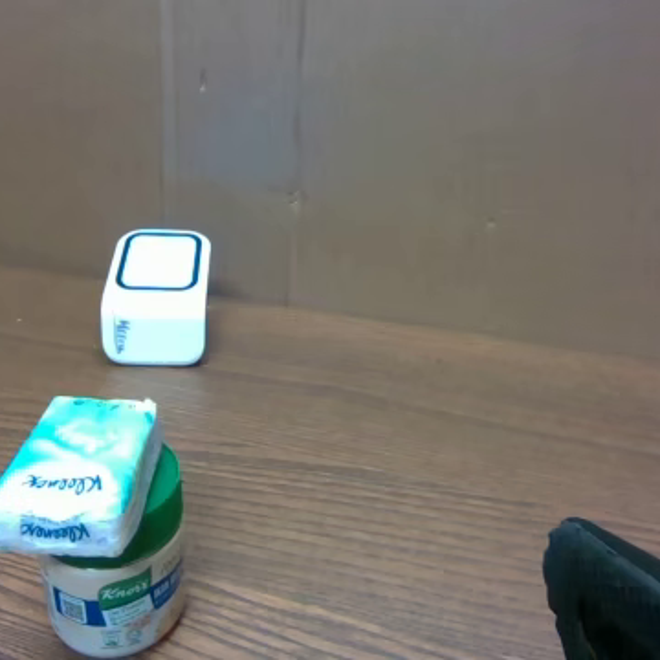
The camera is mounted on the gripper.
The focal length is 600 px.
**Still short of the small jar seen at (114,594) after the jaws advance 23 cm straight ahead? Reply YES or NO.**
NO

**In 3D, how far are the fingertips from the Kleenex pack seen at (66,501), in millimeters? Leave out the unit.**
138

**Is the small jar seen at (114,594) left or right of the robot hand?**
left

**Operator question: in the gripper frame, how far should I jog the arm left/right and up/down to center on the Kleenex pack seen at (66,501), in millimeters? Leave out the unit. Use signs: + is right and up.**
-70, -73

